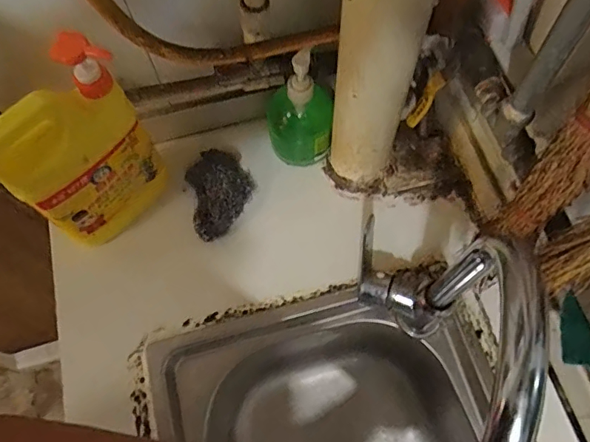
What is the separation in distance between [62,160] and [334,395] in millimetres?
467

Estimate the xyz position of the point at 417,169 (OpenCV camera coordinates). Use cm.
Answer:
(15.9, -6.7, 64.5)

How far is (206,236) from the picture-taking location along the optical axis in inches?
24.01

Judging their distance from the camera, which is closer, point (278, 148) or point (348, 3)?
point (348, 3)

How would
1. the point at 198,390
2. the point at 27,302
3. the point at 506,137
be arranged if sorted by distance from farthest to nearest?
the point at 27,302, the point at 198,390, the point at 506,137

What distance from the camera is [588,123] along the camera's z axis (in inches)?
12.56

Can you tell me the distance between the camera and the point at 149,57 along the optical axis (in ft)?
1.853

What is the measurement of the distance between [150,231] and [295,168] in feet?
0.679

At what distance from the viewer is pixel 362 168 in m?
0.601

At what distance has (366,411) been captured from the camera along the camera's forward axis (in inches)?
27.54

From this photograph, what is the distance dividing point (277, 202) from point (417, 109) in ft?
0.753

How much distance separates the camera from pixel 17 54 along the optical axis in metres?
0.547

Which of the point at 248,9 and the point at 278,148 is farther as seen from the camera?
the point at 278,148

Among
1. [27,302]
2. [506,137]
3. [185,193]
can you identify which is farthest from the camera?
[27,302]

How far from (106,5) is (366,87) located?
23.2cm

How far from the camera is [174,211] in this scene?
64.8 centimetres

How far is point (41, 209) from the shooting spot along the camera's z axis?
50.5cm

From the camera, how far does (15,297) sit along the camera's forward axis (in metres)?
0.994

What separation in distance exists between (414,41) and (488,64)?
0.092m

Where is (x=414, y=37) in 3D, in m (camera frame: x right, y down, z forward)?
(0.098, -0.152, 0.411)

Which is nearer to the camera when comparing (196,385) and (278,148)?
(196,385)

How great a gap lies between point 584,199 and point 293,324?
1.130 feet

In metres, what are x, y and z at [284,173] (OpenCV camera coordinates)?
(-0.014, -0.064, 0.664)
